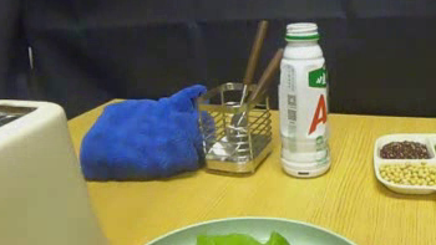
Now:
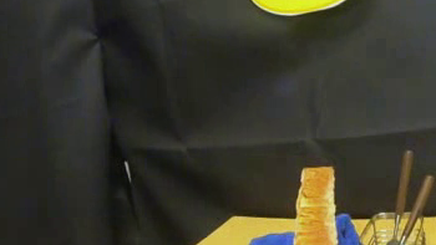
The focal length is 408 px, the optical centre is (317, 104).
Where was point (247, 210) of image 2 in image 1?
[128, 94]
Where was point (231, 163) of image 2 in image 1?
[117, 48]
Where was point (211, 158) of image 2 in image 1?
[100, 43]
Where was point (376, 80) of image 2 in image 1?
out of view
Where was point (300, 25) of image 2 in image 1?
out of view
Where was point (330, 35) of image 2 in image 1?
out of view
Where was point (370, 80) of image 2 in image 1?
out of view
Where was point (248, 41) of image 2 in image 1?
out of view
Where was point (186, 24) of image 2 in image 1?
out of view
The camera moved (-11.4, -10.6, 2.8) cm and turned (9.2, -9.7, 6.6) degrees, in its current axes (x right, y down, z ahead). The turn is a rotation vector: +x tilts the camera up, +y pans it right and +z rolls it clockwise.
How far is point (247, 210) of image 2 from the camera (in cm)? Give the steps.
Same point in image 1: (128, 94)
Lens distortion: too large to triangulate
Estimated depth ≈ 86.6 cm
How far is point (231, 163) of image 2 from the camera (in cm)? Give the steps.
Same point in image 1: (117, 48)
Lens distortion: too large to triangulate
Estimated depth ≈ 86.0 cm
